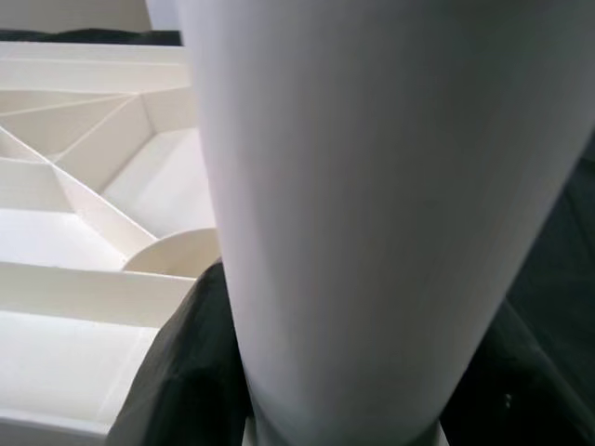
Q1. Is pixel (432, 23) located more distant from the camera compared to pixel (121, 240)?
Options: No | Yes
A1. No

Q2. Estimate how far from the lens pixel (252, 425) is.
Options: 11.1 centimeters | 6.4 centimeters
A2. 6.4 centimeters

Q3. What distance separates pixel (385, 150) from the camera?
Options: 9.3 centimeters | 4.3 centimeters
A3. 4.3 centimeters

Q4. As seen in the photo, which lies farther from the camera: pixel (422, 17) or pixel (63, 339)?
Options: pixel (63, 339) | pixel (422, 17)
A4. pixel (63, 339)

